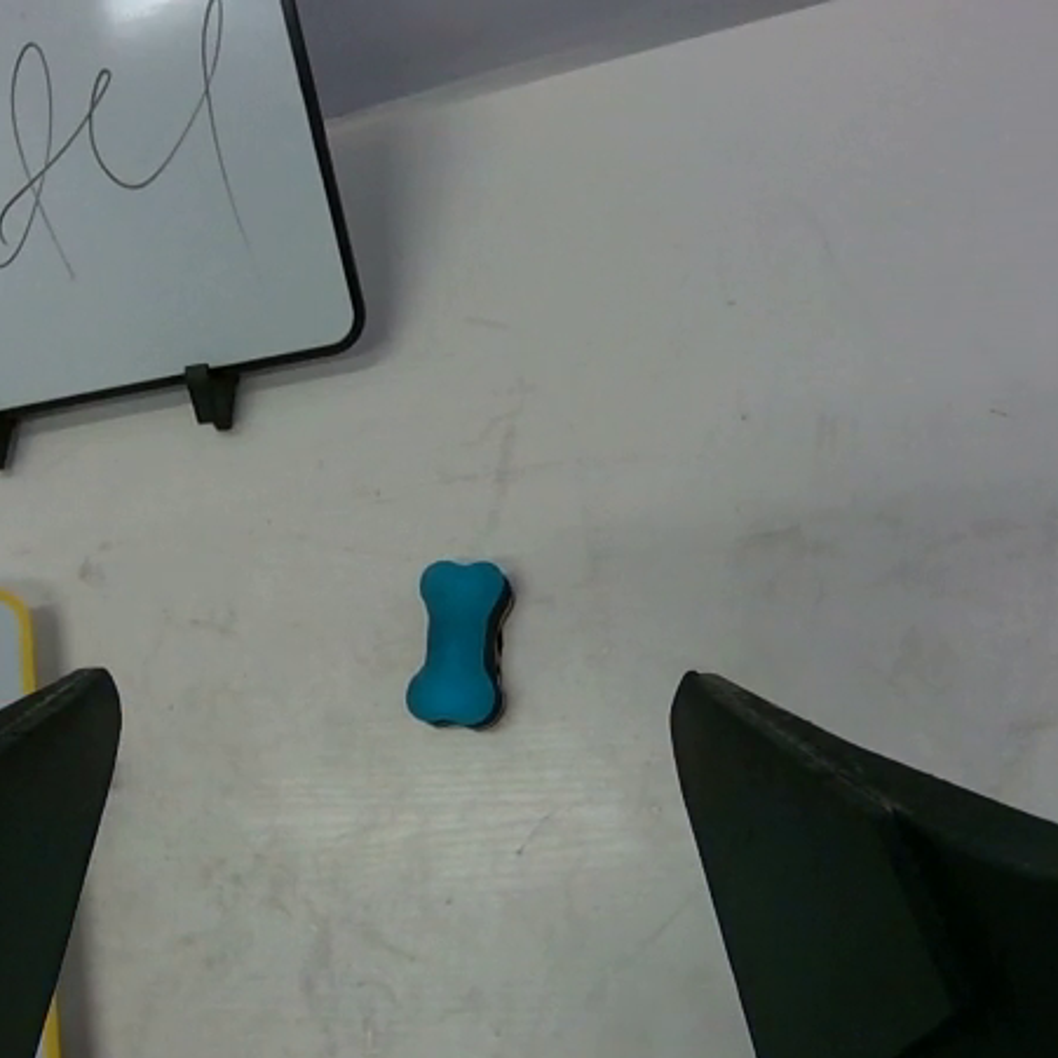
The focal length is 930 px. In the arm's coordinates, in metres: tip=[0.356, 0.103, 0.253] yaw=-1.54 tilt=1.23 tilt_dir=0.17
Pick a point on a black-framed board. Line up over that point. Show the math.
Black-framed board: at (48, 200)
Where the gripper would land: (603, 800)
Offset right in the image ≈ -0.245 m
Offset up in the image ≈ 0.297 m
Image right, in the arm's axes = (cos(yaw), sin(yaw)) = (cos(-1.54), sin(-1.54)) = (0.031, -1.000)
Image up, in the arm's axes = (-sin(yaw), cos(yaw)) = (1.000, 0.031)
Move = offset right × image right + offset up × image up = -0.245 × (0.031, -1.000) + 0.297 × (1.000, 0.031) = (0.289, 0.254) m
Goal = tip + move = (0.356, 0.103) + (0.289, 0.254) = (0.645, 0.357) m
Distance to move = √(0.289² + 0.254²) = 0.385 m
Lined up already (within 0.02 m)? 0.385 ≥ 0.02, so no
